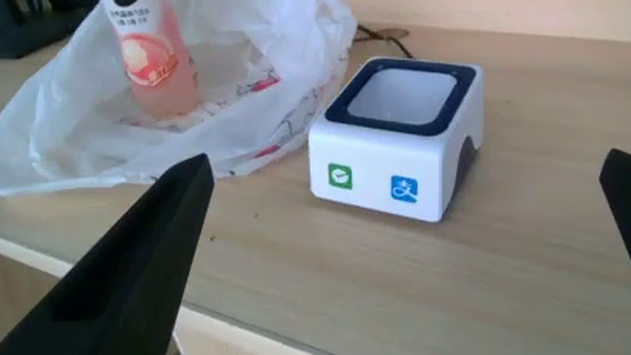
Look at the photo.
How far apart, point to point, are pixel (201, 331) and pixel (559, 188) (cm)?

25.7

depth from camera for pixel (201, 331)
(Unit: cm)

30.7

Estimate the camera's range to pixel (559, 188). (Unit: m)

0.341

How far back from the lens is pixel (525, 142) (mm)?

396

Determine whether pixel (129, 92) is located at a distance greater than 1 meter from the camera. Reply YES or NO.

NO

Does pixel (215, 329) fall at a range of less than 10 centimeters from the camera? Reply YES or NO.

NO

